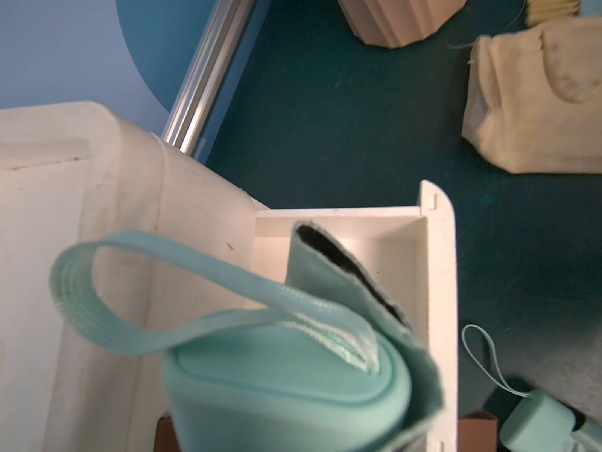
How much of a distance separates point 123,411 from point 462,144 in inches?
13.52

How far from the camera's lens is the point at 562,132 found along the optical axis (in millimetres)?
248

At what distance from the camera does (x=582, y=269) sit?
0.736 feet

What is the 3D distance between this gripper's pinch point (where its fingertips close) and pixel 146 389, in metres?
0.065

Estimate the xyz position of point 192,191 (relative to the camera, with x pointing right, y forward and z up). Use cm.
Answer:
(-5.3, 12.5, 1.5)

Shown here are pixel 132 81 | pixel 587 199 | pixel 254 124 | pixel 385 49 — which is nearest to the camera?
pixel 587 199

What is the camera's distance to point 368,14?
289 millimetres

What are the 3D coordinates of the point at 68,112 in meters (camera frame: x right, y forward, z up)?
(-0.101, 0.113, 0.046)

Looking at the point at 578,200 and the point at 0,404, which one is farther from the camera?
the point at 578,200

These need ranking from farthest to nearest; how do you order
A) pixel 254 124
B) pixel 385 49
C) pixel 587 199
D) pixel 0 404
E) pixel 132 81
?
pixel 254 124
pixel 385 49
pixel 132 81
pixel 587 199
pixel 0 404

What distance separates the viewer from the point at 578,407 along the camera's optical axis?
0.676ft

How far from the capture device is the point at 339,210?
0.570 ft

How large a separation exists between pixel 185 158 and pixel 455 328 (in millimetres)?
164

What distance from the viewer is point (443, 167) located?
0.285 m

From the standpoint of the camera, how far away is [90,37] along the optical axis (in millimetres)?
275

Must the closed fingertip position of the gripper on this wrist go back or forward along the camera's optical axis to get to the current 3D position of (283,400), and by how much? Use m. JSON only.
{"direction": "back", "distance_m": 0.025}

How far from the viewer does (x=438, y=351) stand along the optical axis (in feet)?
0.442

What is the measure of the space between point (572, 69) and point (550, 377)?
0.878 feet

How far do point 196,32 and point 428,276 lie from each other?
15.72 inches

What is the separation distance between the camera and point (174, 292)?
112 mm

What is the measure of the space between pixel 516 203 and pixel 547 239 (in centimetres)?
4.0

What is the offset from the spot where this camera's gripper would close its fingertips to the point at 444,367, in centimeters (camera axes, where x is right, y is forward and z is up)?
(7.8, 4.1, -1.4)

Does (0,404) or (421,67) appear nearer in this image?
(0,404)

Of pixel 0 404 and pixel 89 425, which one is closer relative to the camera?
pixel 89 425

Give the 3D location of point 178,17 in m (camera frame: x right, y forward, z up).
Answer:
(-0.152, 0.333, 0.241)

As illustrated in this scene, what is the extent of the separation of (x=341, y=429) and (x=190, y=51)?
42.7 centimetres

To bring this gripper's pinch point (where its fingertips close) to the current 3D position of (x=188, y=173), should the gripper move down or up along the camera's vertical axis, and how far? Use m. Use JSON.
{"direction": "up", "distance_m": 0.081}
